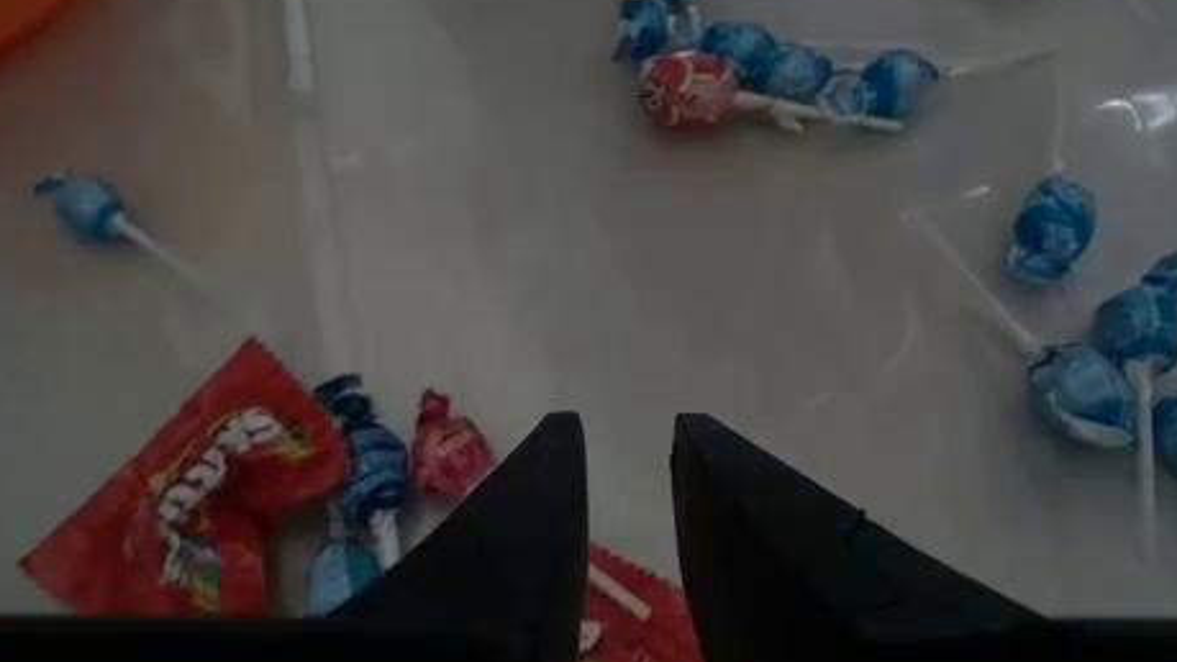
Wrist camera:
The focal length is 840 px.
[request] If I exchange the positions of the small red candy @ 688,83 and the red packet @ 152,552, which way does the red packet @ 152,552 travel in this photo, left or right?
[reply] right
[request] Reading the photo row by row from the bottom, which of the red packet @ 152,552 or the small red candy @ 688,83 would you reach first?
[reply] the red packet
